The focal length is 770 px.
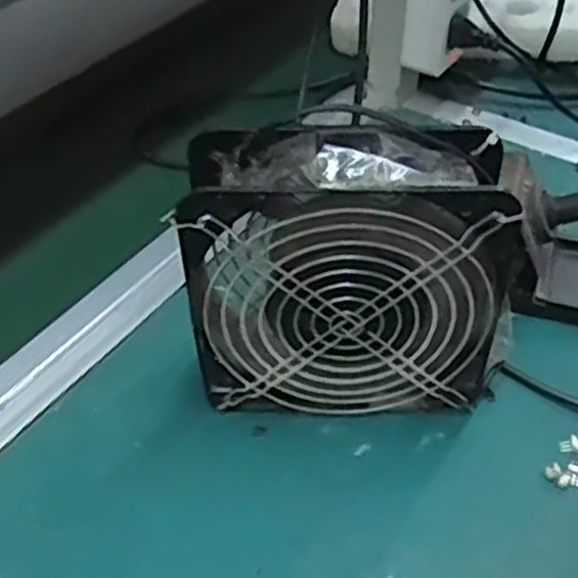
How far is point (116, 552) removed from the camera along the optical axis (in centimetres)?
36.7

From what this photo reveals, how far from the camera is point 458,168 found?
358 millimetres

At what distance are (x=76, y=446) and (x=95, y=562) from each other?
7.0 cm

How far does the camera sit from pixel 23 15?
0.678 meters

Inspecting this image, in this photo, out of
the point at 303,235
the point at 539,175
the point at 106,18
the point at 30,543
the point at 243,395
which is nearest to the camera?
the point at 303,235

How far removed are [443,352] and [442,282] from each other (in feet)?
0.160

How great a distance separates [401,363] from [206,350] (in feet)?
0.326

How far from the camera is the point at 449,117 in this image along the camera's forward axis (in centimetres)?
64.8

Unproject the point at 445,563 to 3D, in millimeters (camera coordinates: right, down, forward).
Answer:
(75, 131, 357)

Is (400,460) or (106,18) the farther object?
(106,18)

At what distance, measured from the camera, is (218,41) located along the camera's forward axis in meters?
0.708

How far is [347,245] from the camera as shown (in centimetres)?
34.0

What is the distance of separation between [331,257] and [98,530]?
0.577ft

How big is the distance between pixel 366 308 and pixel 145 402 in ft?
0.480

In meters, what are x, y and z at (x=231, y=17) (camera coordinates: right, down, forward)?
(-0.049, -0.238, 0.694)

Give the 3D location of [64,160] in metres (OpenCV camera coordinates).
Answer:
(-0.211, -0.121, 0.753)

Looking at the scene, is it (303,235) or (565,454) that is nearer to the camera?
(303,235)

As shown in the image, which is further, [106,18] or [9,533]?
[106,18]

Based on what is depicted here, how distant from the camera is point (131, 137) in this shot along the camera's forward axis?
75.2 centimetres

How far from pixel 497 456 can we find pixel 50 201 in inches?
20.68

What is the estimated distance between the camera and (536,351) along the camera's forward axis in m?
0.451

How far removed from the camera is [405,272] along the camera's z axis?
0.348m

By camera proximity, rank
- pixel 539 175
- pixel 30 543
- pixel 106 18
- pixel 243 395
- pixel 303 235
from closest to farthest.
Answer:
pixel 303 235 → pixel 30 543 → pixel 243 395 → pixel 539 175 → pixel 106 18
